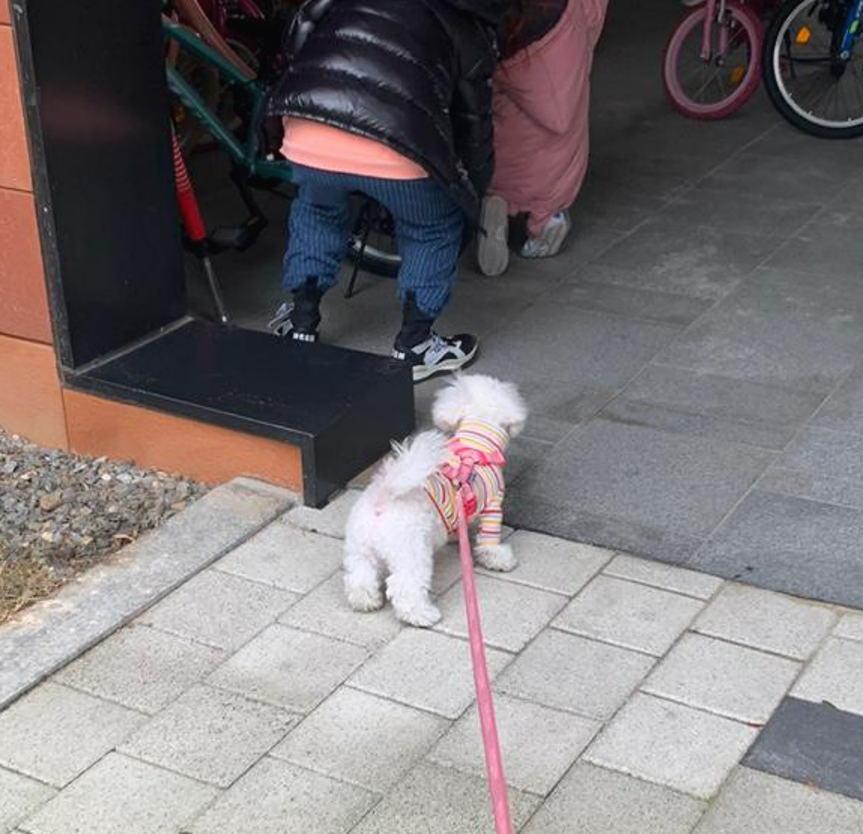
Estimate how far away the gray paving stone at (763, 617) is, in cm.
365.6
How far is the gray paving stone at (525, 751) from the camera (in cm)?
320.9
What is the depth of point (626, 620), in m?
3.701
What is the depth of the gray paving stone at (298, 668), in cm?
351.8
